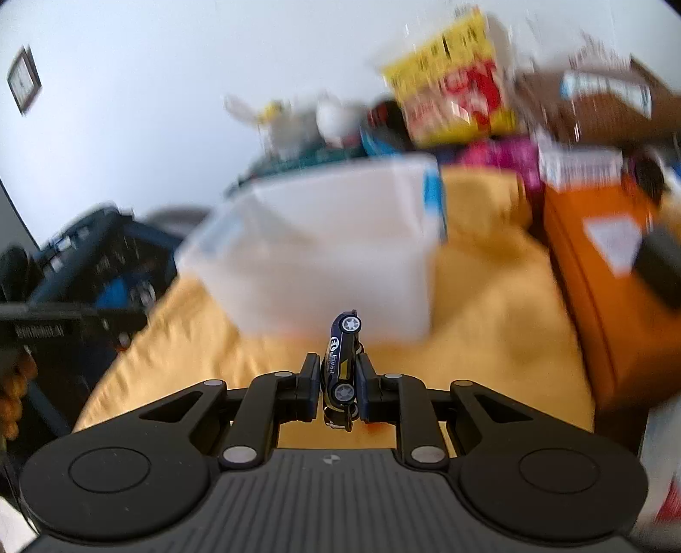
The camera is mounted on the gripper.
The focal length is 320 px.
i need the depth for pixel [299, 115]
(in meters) 0.614 meters
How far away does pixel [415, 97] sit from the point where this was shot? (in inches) 20.8 inches
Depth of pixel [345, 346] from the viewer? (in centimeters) 12.6 centimeters
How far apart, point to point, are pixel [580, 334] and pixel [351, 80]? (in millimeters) 666 millimeters
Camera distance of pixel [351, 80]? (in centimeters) 63.3 centimeters
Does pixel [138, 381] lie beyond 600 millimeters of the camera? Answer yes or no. no
